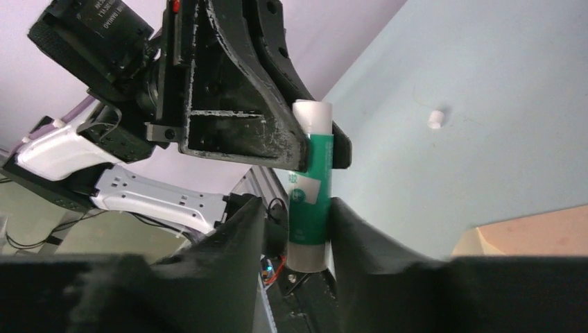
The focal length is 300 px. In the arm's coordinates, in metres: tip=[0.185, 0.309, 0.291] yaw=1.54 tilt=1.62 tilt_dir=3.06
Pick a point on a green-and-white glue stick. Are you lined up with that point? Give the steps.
Green-and-white glue stick: at (309, 189)
Where the gripper would land if lowered straight down: (497, 322)
Offset right in the image ≈ 0.021 m (as if seen from straight overhead; perspective puts the point's pixel left of the landing spot)
Offset up in the image ≈ -0.011 m (as if seen from straight overhead; perspective puts the point's pixel above the landing spot)
Image right, in the arm's axes = (cos(yaw), sin(yaw)) = (cos(1.54), sin(1.54)) = (0.031, 1.000)
Image up, in the arm's axes = (-sin(yaw), cos(yaw)) = (-1.000, 0.031)
Move = offset right × image right + offset up × image up = 0.021 × (0.031, 1.000) + (-0.011) × (-1.000, 0.031) = (0.012, 0.021) m
Goal = tip + move = (0.185, 0.309) + (0.012, 0.021) = (0.197, 0.330) m
Distance to move = √(0.012² + 0.021²) = 0.024 m
Lined up (within 0.02 m)? 0.024 ≥ 0.02, so no
